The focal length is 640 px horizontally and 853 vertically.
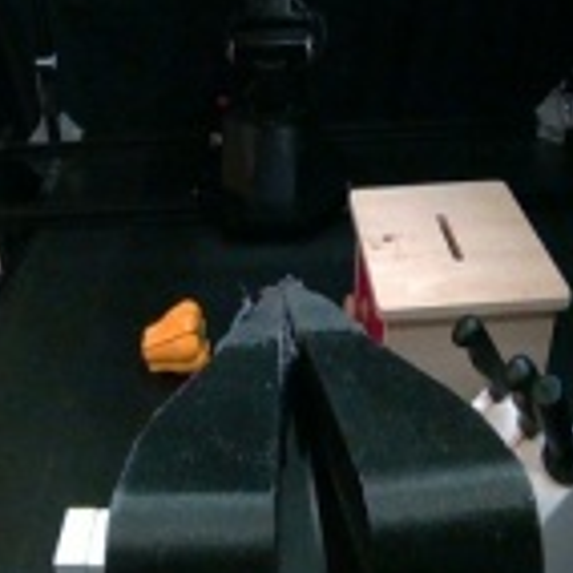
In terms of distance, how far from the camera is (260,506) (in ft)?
0.245

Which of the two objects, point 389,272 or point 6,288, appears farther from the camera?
point 6,288

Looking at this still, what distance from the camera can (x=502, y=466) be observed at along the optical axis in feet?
0.256

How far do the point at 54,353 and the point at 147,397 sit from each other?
0.452ft

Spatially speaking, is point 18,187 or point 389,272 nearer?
point 389,272

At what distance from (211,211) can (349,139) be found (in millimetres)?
265

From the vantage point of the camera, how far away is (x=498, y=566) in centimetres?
7.4

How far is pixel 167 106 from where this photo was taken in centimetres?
96.2

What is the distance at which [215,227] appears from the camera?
87.9 centimetres

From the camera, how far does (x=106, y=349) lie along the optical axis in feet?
2.294

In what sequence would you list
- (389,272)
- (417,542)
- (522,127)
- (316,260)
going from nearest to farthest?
(417,542)
(389,272)
(316,260)
(522,127)

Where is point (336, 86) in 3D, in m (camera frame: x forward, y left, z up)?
(0.980, -0.078, 0.233)

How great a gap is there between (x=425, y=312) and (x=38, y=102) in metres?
0.679

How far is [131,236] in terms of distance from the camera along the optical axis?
2.895 ft

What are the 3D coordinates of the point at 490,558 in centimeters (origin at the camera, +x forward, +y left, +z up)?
(7.4, -2.3, -2.3)

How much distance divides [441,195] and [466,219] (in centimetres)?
4.2

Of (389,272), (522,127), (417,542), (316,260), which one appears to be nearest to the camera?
(417,542)

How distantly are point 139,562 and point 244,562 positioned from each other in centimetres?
1.2

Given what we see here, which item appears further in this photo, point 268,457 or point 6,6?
point 6,6

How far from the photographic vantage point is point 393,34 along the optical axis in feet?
3.123

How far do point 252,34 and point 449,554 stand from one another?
690 millimetres

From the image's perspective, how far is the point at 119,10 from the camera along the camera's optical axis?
0.901 m

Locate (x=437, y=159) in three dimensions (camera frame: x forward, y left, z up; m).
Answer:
(0.956, -0.226, 0.143)
